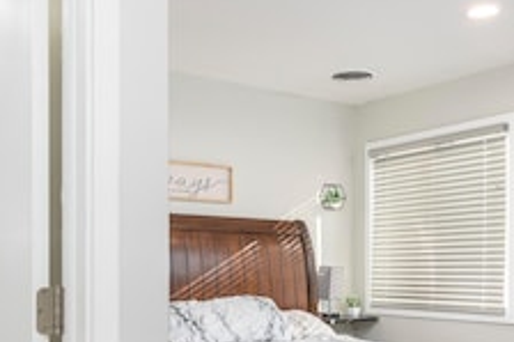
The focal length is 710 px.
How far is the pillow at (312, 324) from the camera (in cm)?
456.2
